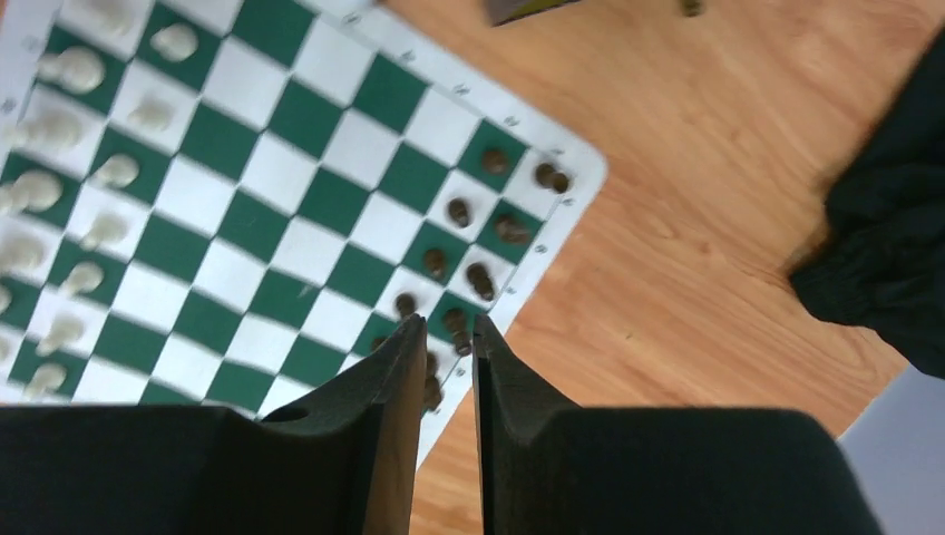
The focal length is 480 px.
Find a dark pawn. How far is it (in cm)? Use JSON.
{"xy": [454, 318], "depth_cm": 33.7}
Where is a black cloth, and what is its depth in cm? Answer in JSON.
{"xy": [870, 283], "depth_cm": 33.5}
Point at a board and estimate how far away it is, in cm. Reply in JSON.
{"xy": [310, 161], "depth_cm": 29.0}
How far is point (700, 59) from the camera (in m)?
0.31
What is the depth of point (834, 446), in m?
0.03
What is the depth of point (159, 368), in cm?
31.8
